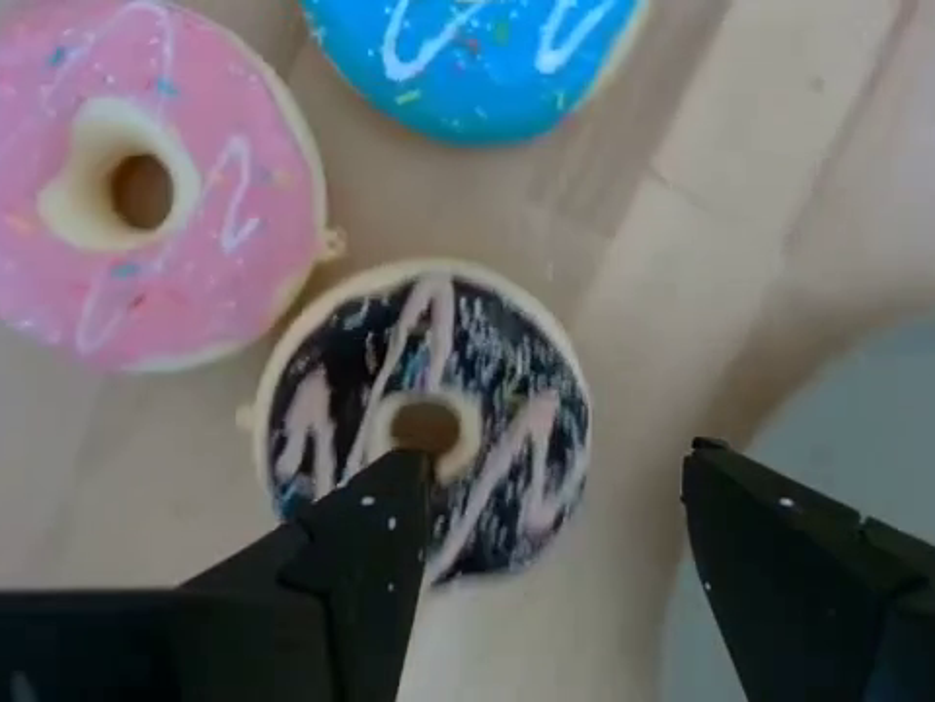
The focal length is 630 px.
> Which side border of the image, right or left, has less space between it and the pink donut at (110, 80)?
left
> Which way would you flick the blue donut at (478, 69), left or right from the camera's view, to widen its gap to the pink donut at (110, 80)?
right
